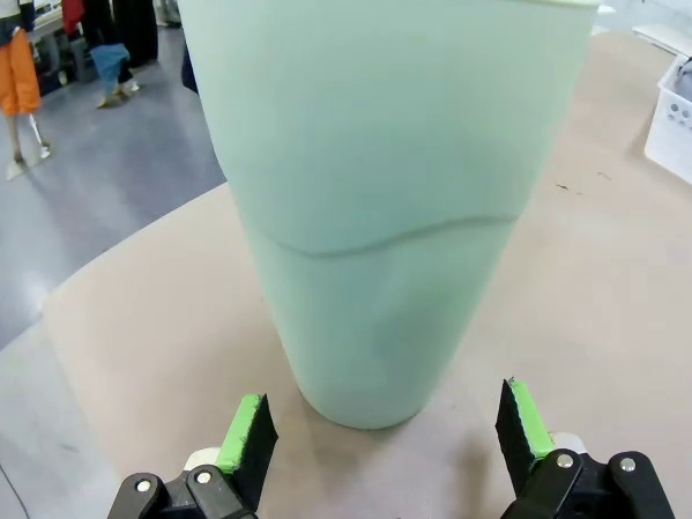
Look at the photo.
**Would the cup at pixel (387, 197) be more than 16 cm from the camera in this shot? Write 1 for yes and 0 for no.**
0

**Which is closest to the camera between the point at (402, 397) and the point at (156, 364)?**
the point at (402, 397)

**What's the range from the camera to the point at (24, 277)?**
150.9 cm

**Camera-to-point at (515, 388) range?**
12.3 cm

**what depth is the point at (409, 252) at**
8.1 cm

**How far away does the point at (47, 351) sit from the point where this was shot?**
124.9 cm

